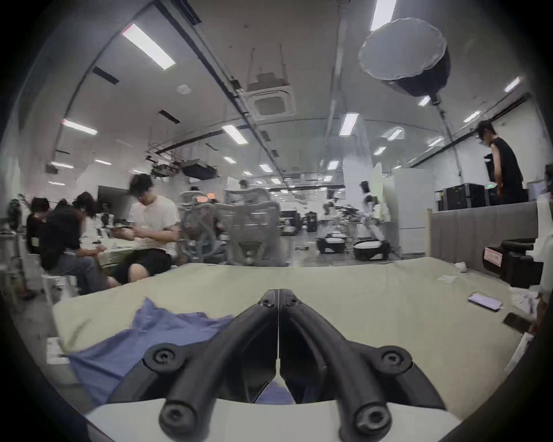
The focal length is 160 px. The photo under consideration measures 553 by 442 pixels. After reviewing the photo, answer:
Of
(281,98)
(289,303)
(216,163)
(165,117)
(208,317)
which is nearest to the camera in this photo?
(289,303)

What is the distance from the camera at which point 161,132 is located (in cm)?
482.1

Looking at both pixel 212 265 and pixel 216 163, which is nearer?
pixel 212 265

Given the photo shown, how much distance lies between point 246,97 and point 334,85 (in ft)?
7.77

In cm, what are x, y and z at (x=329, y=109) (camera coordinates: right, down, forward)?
(176.1, -378.9, 455.0)

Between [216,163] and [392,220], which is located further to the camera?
[216,163]

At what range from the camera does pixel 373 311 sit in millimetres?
442

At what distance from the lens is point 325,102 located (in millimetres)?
4220

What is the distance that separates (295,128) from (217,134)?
307.5 centimetres

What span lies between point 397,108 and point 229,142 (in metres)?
6.72

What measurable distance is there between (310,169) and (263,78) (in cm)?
457.9

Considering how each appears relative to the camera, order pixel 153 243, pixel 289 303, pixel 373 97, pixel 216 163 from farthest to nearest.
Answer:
pixel 216 163 → pixel 373 97 → pixel 153 243 → pixel 289 303

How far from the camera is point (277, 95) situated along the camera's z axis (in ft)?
8.39

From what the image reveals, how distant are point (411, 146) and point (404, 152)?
1.545 ft

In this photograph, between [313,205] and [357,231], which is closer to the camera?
[357,231]

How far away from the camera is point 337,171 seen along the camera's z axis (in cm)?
669.3

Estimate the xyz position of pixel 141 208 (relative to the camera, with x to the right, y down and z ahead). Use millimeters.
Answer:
(-1157, -114, 1091)

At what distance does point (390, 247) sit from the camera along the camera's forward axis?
2.56m

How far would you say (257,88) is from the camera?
2.45 meters

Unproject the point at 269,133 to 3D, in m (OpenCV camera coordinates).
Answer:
(-0.325, -3.646, 6.180)

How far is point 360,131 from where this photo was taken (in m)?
5.12

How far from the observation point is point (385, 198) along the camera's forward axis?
3.28 metres

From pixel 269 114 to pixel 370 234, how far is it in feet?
11.61
